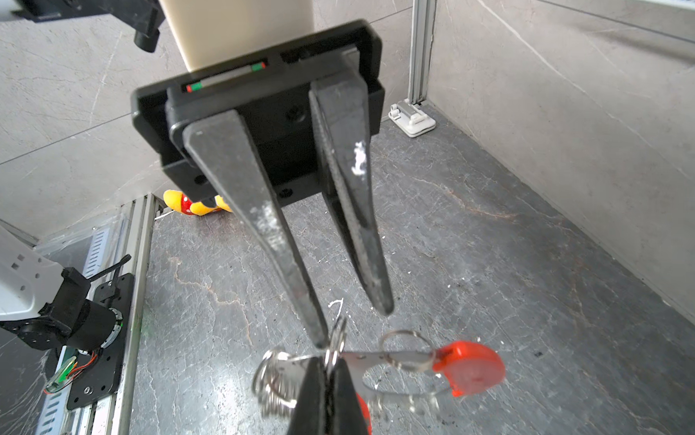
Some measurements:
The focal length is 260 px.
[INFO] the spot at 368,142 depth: 0.095 metres
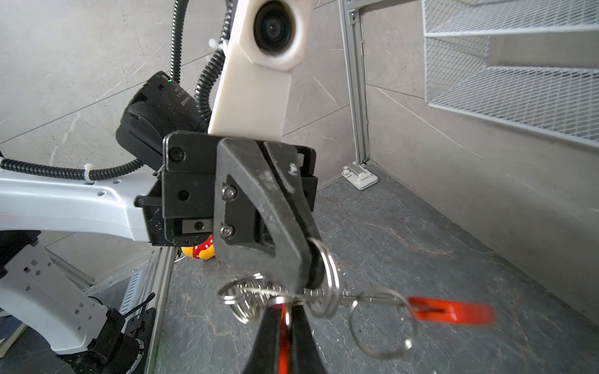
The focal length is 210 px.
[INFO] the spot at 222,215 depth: 0.114 metres
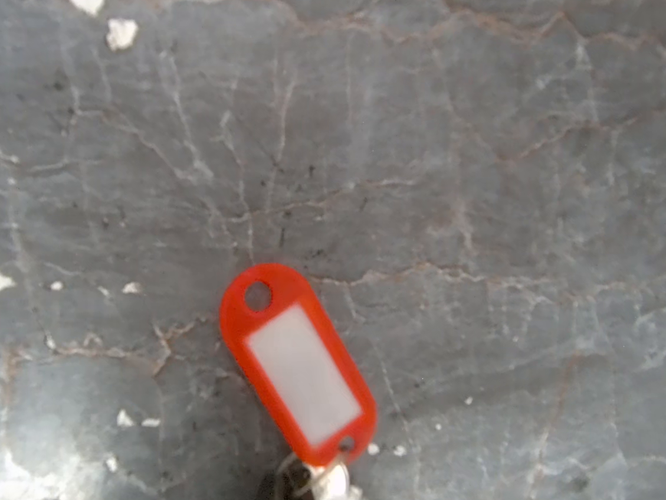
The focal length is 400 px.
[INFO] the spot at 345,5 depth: 0.086 metres
